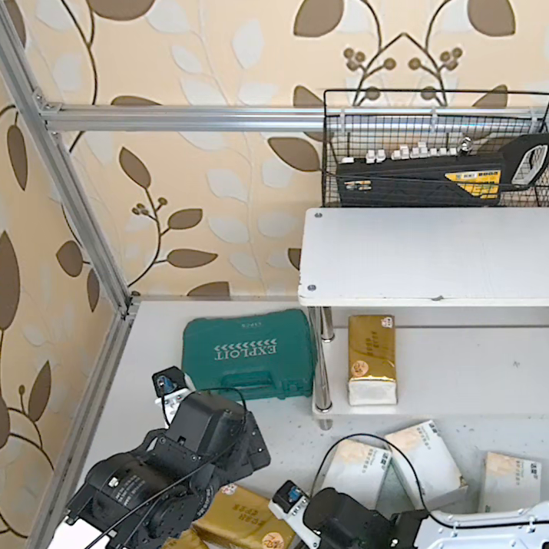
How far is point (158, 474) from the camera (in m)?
0.498
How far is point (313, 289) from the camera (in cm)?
76.7
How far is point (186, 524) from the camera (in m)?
0.506
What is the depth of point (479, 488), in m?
0.935
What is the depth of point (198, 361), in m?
1.065
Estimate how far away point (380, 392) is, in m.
0.946
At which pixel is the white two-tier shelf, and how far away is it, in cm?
(494, 313), 123.3 cm
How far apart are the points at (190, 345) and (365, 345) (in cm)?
35.7
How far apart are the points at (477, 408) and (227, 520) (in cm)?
45.3
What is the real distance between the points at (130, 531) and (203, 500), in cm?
9.9
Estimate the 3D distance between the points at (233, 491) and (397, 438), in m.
0.280
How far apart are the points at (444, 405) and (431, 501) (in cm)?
16.9
